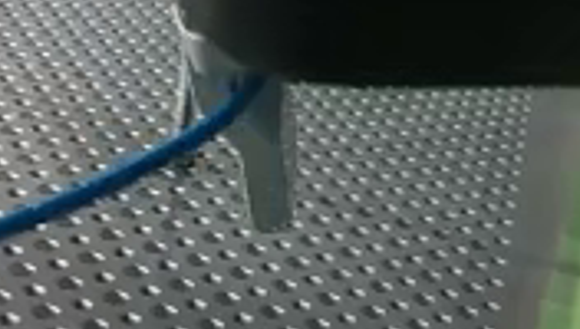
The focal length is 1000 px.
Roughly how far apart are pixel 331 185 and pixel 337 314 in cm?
11.1

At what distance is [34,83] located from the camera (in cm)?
56.0

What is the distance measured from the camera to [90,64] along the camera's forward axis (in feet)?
1.954

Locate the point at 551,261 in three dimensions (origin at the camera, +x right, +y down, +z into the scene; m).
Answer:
(0.131, 0.049, 0.492)

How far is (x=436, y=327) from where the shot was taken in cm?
42.6

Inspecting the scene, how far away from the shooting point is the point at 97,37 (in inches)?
24.70

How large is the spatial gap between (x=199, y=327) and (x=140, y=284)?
1.32 inches

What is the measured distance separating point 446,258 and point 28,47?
28.0 cm

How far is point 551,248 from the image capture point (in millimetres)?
502

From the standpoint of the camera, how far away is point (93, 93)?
56.2cm

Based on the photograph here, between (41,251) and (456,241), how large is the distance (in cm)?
19.6

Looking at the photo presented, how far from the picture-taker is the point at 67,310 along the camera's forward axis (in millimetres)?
397

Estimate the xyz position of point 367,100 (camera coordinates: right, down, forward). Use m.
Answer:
(0.048, -0.040, 0.620)

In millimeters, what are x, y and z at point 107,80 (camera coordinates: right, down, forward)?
(-103, -48, 578)

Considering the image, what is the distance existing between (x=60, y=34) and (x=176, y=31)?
7.5 cm

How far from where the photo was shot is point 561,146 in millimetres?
611

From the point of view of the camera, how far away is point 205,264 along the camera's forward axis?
17.27 inches
